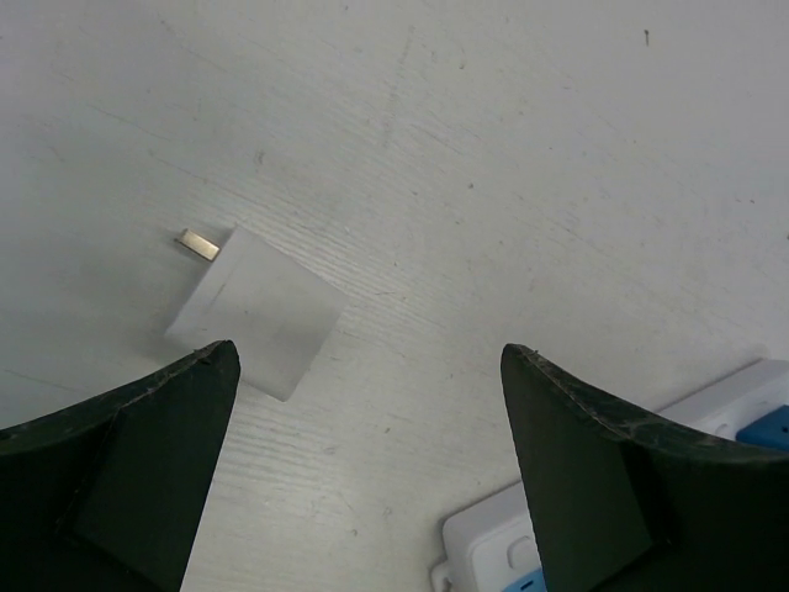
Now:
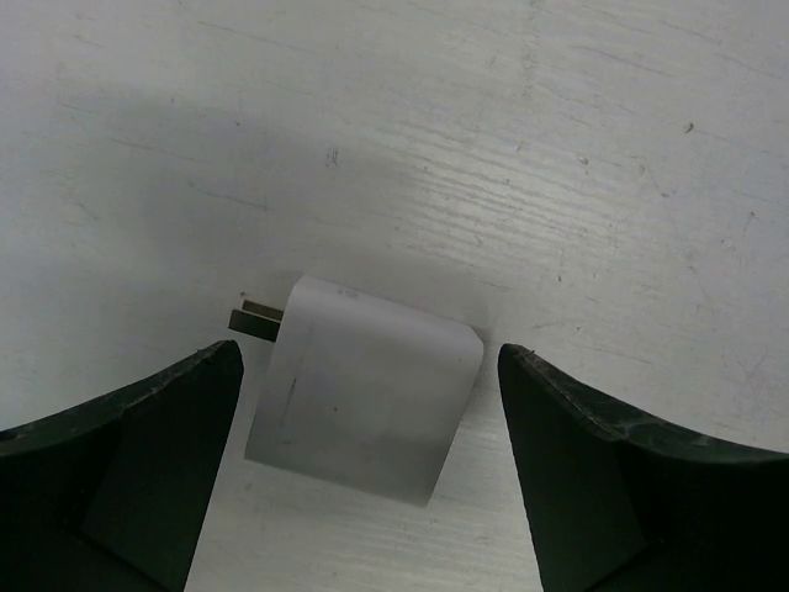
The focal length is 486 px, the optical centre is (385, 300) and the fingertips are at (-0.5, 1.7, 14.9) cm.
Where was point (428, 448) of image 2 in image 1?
[300, 353]
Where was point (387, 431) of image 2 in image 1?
[276, 336]
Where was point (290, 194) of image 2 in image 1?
[225, 174]
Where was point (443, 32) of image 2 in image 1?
[339, 97]
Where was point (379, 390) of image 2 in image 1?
[276, 306]
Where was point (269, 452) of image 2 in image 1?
[189, 331]
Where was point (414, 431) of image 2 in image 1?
[293, 339]
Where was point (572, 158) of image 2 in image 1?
[407, 190]
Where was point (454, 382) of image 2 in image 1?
[324, 321]
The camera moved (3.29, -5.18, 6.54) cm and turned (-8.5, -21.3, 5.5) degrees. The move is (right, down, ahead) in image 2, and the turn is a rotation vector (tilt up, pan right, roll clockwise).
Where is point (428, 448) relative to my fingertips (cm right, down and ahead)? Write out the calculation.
Match in image 1: (300, 353)
Lens distortion: small
Corrected for the turn = (300, 353) rotated by (8.5, 21.3, -5.5) degrees = (485, 279)
Parallax in y = 279 - 448 = -169 px
Pixels from centre = 279 - 300 = -21 px
Depth = (focal length * move down - pixels from centre * move ahead) / parallax = (486 * (-5.18) - (-21) * 6.54) / (-169) = (-2517.48 - (-137.34)) / (-169) = -2380.14 / (-169) = 14.1 cm
Right of the camera = (x - centre x) * depth / focal length = (428 - 385) * 14.1 / 486 = 1.2 cm
Down from the camera = (y - centre y) * depth / focal length = (448 - 300) * 14.1 / 486 = 4.3 cm
From the fingertips = (right, down, depth) - fingertips = (1.2, 4.3, 14.1) - (-0.5, 1.7, 14.9) = (1.7, 2.6, -0.8) cm
Between the fingers? maybe
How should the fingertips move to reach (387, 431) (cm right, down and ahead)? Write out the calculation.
Match in image 1: (276, 336)
Lens distortion: small
Corrected for the turn = (276, 336) rotated by (8.5, 21.3, -5.5) degrees = (459, 264)
Parallax in y = 264 - 431 = -167 px
Pixels from centre = 264 - 300 = -36 px
Depth = (focal length * move down - pixels from centre * move ahead) / parallax = (486 * (-5.18) - (-36) * 6.54) / (-167) = (-2517.48 - (-235.44)) / (-167) = -2282.04 / (-167) = 13.7 cm
Right of the camera = (x - centre x) * depth / focal length = (387 - 385) * 13.7 / 486 = 0.1 cm
Down from the camera = (y - centre y) * depth / focal length = (431 - 300) * 13.7 / 486 = 3.7 cm
From the fingertips = (right, down, depth) - fingertips = (0.1, 3.7, 13.7) - (-0.5, 1.7, 14.9) = (0.6, 2.0, -1.2) cm
Between the fingers? yes
